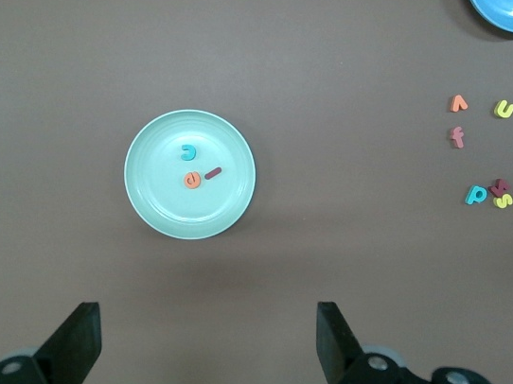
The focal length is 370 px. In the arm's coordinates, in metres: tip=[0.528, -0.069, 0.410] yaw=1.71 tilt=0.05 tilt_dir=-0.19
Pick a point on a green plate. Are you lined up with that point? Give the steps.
Green plate: at (154, 210)
Spot straight below the gripper: (230, 177)
Error right in the image ~ -0.118 m
Error up in the image ~ -0.049 m
Image right, in the arm's axes = (cos(yaw), sin(yaw)) = (cos(1.71), sin(1.71)) = (-0.139, 0.990)
Image up, in the arm's axes = (-sin(yaw), cos(yaw)) = (-0.990, -0.139)
Move = error right * image right + error up * image up = -0.118 * (-0.139, 0.990) + (-0.049) * (-0.990, -0.139) = (0.065, -0.110) m
Goal = tip + move = (0.528, -0.069) + (0.065, -0.110) = (0.593, -0.179) m
Distance to move = sqrt(0.065**2 + (-0.110)**2) = 0.128 m
Lined up (within 0.02 m)? 0.128 >= 0.02, so no
